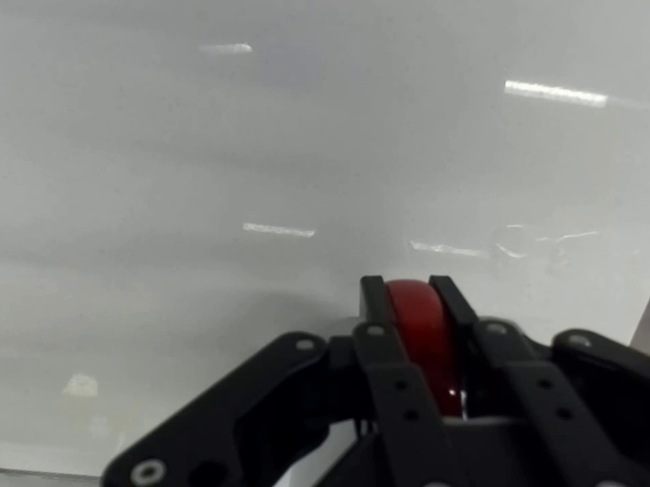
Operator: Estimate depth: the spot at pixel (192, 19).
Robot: roughly 18.6 cm
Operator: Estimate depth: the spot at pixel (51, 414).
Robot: roughly 25.9 cm
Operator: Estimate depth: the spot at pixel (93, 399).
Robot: roughly 25.5 cm
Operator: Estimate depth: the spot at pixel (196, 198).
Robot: roughly 21.3 cm
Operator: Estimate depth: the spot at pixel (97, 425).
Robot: roughly 26.2 cm
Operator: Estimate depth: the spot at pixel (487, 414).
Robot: roughly 11.3 cm
